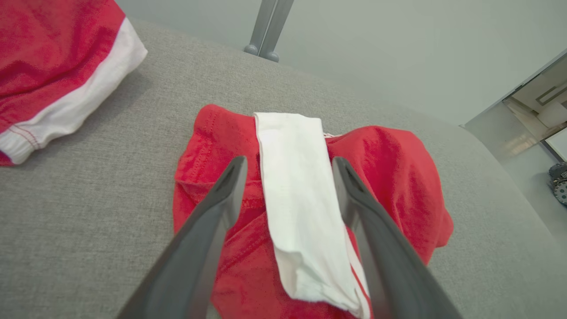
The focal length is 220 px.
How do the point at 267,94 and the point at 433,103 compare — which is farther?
the point at 433,103

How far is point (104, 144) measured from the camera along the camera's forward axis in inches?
6.35

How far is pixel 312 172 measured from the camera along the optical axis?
0.519 ft

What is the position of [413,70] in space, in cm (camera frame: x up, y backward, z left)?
(28.1, -72.5, -44.5)

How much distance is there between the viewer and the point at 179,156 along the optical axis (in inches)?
7.06

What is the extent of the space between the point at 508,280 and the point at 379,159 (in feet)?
0.939

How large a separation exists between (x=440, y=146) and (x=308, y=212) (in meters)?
0.390

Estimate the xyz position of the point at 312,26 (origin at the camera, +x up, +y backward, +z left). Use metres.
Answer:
(0.345, -0.587, -0.081)

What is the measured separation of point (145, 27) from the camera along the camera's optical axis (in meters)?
0.283

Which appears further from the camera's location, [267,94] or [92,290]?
[267,94]

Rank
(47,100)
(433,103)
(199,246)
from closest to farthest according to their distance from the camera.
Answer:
(199,246)
(47,100)
(433,103)

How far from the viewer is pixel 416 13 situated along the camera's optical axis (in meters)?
0.577

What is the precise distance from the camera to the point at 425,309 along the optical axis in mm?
49

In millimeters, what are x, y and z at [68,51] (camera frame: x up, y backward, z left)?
(71, -145, 151)

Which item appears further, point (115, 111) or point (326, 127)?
point (326, 127)

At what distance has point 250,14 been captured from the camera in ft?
1.800

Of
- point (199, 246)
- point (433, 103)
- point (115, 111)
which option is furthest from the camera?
point (433, 103)

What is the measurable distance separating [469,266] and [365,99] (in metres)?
0.289

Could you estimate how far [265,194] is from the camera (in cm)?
14.0

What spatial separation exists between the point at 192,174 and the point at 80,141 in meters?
0.087

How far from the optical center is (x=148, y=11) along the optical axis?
0.515 m

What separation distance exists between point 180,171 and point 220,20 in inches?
21.11

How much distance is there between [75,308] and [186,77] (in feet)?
0.697
